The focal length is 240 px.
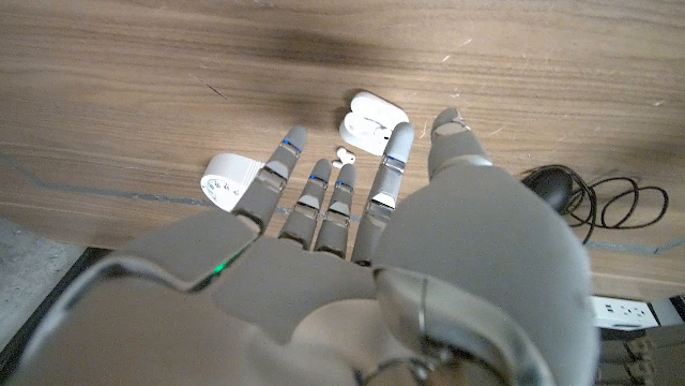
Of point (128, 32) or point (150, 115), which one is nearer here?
point (128, 32)

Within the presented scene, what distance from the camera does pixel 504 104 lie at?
0.224 m

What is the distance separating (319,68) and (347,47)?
3.0cm

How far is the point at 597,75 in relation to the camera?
19.8 cm

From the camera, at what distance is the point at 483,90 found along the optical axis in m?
0.216

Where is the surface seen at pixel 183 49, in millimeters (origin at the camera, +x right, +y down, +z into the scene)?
(-145, -124, 211)

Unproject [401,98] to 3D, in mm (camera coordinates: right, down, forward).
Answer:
(53, -91, 227)

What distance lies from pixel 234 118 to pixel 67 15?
139mm

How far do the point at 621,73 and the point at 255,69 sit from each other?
0.311 m

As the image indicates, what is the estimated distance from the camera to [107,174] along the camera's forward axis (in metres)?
0.359

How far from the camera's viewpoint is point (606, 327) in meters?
0.560

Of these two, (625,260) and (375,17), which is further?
(625,260)

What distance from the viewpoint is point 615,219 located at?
337 mm

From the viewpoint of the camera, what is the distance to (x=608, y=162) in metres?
0.264

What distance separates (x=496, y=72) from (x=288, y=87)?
186mm

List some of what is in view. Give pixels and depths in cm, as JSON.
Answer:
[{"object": "mouse", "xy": [552, 190], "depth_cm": 27.1}]

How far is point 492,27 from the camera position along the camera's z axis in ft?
0.587

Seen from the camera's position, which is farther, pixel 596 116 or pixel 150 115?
pixel 150 115
